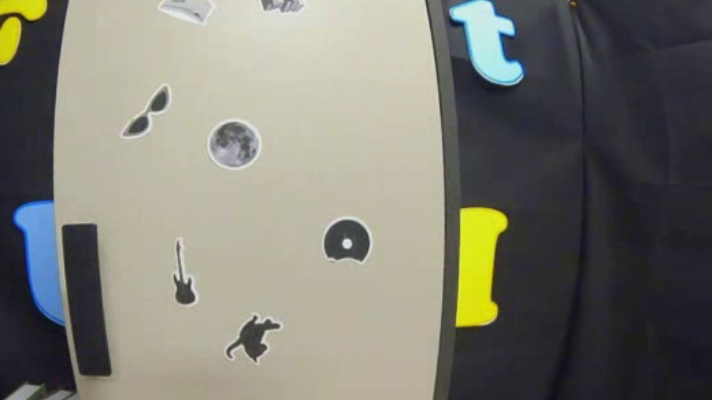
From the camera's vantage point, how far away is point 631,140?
98.2 cm

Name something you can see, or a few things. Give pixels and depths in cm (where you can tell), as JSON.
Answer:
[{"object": "dark vertical handle", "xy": [85, 300]}, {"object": "tall beige cabinet", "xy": [255, 236], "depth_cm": 34.3}]

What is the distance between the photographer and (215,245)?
0.333 meters

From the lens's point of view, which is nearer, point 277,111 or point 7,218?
point 277,111

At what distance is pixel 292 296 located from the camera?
13.75 inches

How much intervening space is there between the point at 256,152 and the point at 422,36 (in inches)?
8.20

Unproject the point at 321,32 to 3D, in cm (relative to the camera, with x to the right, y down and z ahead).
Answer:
(-2.5, -17.0, 37.1)

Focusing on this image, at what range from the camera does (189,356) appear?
0.319 m

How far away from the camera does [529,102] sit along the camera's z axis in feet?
3.578

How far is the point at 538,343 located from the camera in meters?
1.090

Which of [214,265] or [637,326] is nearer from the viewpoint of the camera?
[214,265]

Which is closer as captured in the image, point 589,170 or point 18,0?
point 18,0

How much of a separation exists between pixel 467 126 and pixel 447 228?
712 millimetres

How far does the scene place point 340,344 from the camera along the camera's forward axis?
0.359 meters

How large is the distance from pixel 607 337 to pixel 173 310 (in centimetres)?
109.5

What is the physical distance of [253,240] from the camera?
34.3 centimetres

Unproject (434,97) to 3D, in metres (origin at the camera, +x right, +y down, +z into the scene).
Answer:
(0.075, -0.109, 0.404)

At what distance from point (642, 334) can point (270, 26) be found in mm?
1077
